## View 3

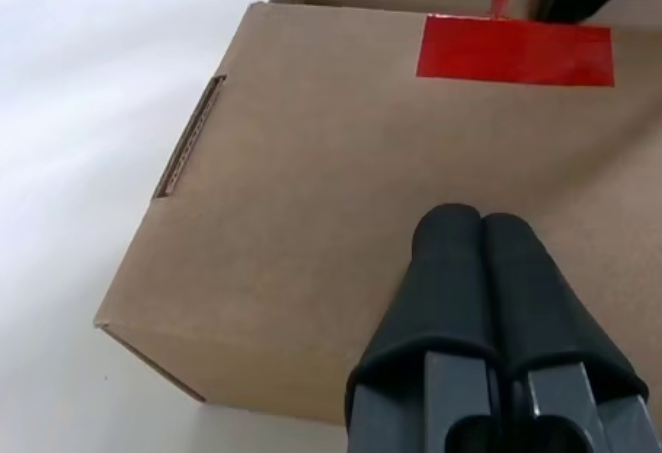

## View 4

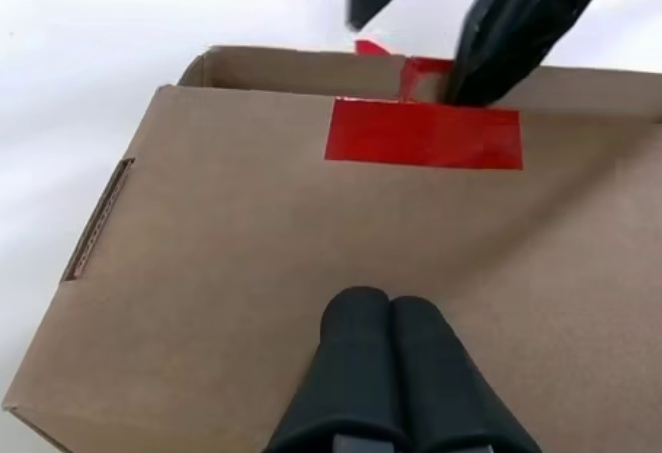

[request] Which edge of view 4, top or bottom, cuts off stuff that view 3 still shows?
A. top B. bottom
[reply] B. bottom
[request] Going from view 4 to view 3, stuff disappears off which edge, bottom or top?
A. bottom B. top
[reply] B. top
